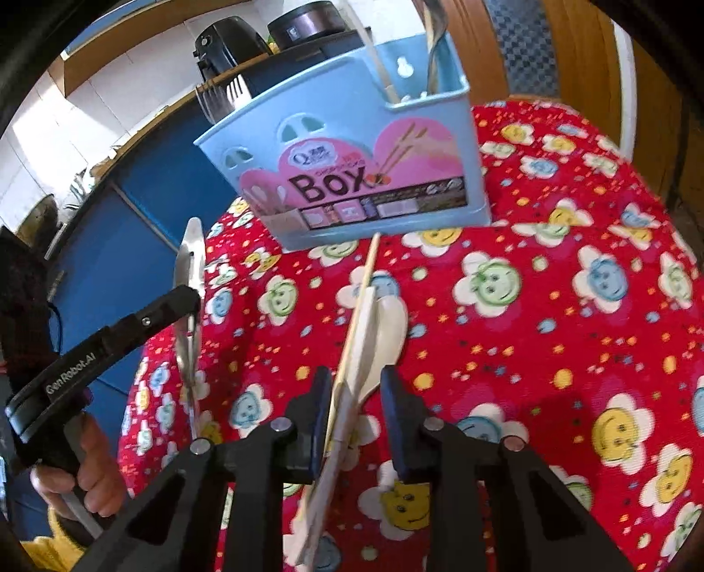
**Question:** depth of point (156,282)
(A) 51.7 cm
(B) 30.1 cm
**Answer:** (A) 51.7 cm

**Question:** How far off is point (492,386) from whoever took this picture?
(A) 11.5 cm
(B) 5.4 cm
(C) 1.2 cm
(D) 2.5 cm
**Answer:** (A) 11.5 cm

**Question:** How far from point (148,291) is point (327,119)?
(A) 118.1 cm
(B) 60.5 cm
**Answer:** (B) 60.5 cm

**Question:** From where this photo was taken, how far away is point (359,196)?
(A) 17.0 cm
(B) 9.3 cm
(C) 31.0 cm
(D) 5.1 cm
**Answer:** (A) 17.0 cm

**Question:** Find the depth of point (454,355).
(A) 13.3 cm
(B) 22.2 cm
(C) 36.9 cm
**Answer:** (A) 13.3 cm

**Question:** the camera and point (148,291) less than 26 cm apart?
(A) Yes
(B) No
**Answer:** (B) No

